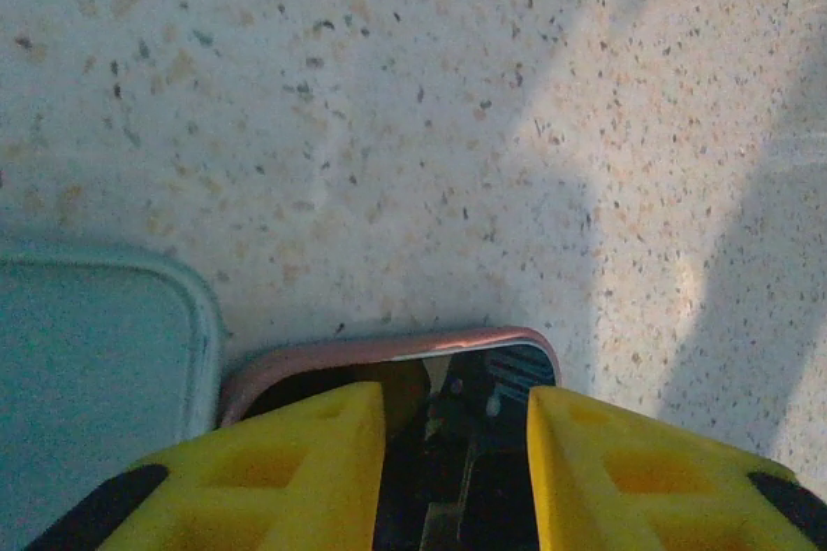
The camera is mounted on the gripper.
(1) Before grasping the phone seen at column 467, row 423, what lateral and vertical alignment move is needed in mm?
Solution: 3 mm to the right and 16 mm down to line up with the phone seen at column 467, row 423.
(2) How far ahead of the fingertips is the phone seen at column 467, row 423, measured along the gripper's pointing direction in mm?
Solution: Approximately 12 mm.
